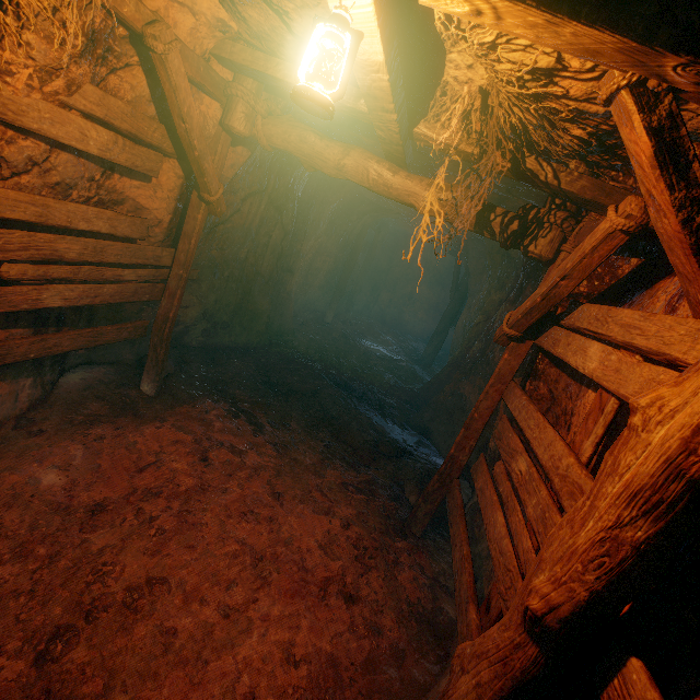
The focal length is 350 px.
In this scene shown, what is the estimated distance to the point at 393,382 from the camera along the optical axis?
981 centimetres

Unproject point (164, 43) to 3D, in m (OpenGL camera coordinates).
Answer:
(-1.50, 2.49, -2.84)

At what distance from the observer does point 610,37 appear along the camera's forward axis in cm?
134

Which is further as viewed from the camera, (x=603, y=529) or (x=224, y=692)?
(x=224, y=692)

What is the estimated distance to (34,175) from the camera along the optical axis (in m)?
2.99

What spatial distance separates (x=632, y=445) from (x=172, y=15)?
453 cm

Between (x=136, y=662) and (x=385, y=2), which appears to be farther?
(x=136, y=662)

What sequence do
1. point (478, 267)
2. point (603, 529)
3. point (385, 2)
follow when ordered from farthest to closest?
point (478, 267) → point (385, 2) → point (603, 529)

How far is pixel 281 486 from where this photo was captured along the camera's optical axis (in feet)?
14.4

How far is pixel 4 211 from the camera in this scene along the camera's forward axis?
8.86 feet

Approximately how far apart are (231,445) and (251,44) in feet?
14.7

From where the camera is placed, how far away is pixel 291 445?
5285 millimetres

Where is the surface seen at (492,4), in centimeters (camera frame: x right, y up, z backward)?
(58, 140, -142)

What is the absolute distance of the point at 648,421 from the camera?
1.34 meters

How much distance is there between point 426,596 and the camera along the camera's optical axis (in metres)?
3.72

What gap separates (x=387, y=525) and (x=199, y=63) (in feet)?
17.7

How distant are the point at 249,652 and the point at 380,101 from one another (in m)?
4.23

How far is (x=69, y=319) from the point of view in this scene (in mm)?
4227

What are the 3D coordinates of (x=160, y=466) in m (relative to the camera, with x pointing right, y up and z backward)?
(-2.08, -1.28, -3.84)

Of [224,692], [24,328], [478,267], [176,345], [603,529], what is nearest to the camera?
[603,529]

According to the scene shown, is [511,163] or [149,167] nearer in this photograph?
[511,163]

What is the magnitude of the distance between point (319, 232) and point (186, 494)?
8.28m

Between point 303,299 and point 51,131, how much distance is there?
9945 millimetres
